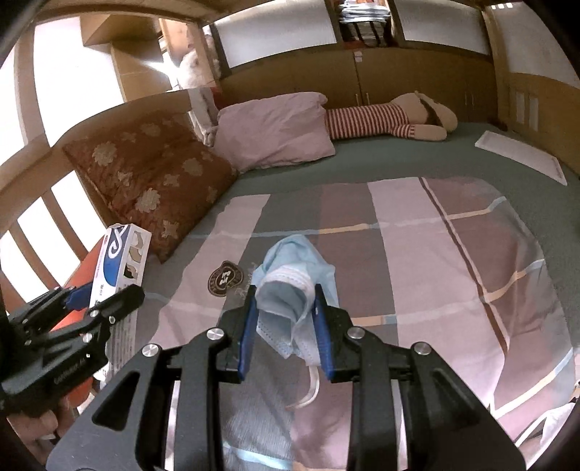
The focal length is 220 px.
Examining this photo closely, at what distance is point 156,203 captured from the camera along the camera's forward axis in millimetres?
500

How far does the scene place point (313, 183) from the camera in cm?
63.3

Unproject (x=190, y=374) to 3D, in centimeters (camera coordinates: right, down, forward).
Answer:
(-3.0, 4.3, 5.4)

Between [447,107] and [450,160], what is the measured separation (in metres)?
0.793

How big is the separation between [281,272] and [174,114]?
881 millimetres

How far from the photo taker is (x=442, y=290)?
0.268m

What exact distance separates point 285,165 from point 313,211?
1.160 ft

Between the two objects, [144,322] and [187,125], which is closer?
[144,322]

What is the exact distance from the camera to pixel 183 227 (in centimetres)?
54.6

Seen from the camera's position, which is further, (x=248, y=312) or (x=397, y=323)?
(x=397, y=323)

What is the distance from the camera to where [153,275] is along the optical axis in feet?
1.522

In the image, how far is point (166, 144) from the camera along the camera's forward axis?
22.92 inches

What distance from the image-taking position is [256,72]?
3.536 feet

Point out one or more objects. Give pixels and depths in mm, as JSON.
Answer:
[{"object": "small round dark badge", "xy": [224, 279], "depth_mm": 403}, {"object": "crumpled light blue face mask", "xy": [290, 290], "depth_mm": 118}, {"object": "striped blanket", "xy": [435, 236], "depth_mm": 353}]

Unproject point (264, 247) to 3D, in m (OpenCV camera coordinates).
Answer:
(-0.046, 0.025, 0.453)

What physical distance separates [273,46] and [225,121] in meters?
0.705

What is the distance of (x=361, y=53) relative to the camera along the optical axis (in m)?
0.904

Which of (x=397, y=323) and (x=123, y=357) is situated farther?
(x=397, y=323)
